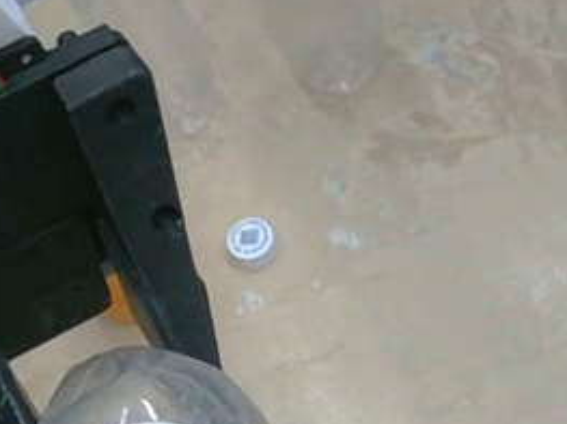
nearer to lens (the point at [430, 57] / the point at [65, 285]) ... point at [65, 285]
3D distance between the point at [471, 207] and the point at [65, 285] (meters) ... 0.352
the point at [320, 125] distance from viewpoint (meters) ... 0.630
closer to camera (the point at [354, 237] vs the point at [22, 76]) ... point at [22, 76]
